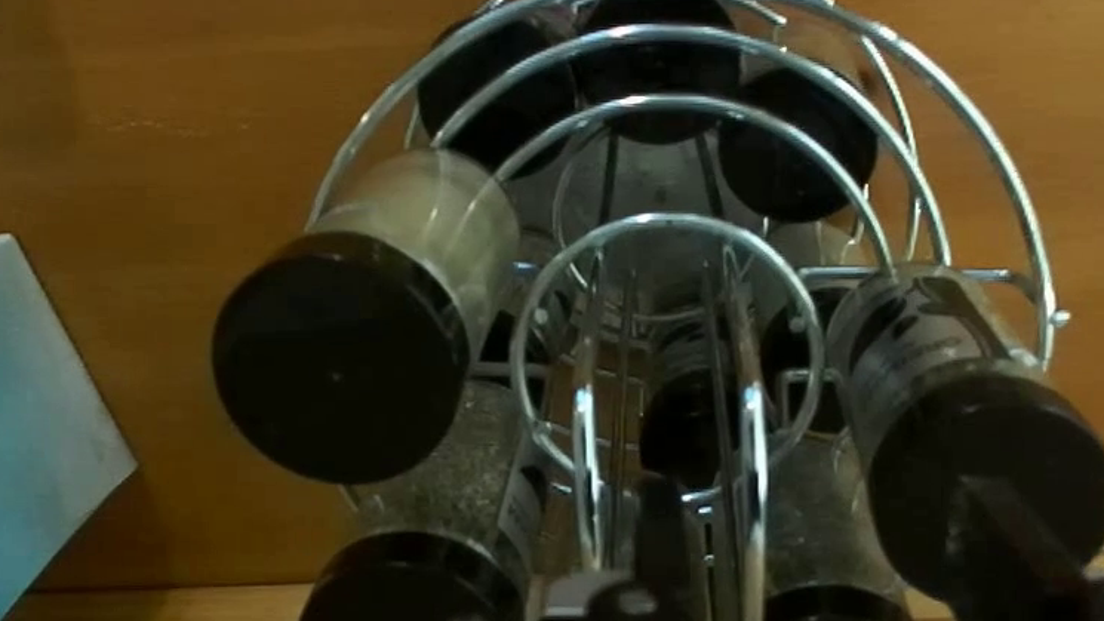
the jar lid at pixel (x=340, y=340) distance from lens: 7 inches
